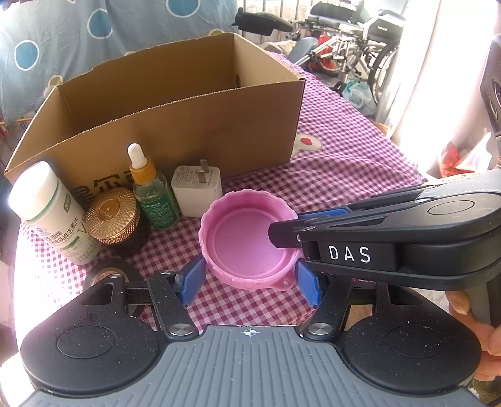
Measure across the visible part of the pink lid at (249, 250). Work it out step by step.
Physical size ≈ 6.7 cm
Endpoints: (248, 290), (251, 189)
Size in pixels = √((251 − 248)² + (290 − 189)²) = 101 px
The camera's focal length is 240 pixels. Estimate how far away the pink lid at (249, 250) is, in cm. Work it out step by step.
Depth = focal length × physical size ÷ size in pixels = 240 × 6.7 ÷ 101 = 15.9 cm
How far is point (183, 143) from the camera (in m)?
0.195
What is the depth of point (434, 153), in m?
0.820
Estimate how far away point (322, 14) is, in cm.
102.2
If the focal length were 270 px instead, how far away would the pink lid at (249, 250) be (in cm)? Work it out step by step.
Depth = focal length × physical size ÷ size in pixels = 270 × 6.7 ÷ 101 = 17.9 cm
